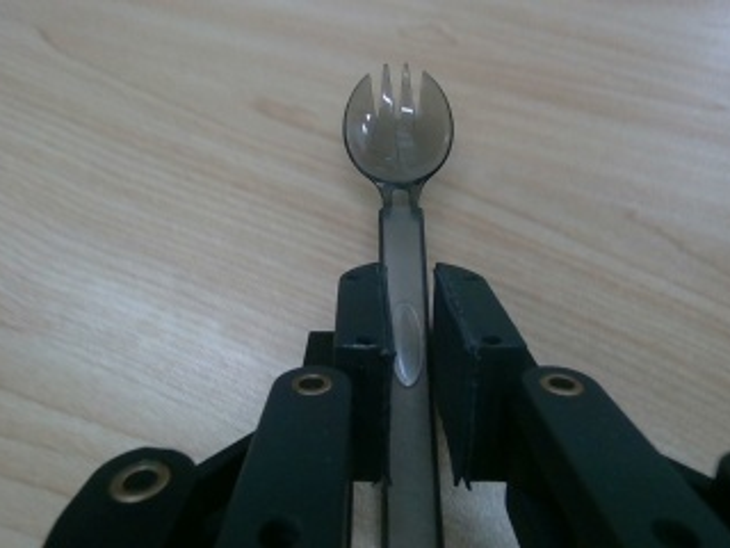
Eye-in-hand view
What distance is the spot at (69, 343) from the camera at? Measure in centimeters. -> 11.5 centimeters.
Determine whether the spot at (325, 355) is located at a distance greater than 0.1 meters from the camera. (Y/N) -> N.
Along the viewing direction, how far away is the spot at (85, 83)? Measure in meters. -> 0.162 meters.
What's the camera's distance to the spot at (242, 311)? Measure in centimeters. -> 12.0 centimeters.
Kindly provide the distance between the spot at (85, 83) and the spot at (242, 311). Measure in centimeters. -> 10.4 centimeters.
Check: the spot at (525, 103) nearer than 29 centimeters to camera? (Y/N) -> Y.
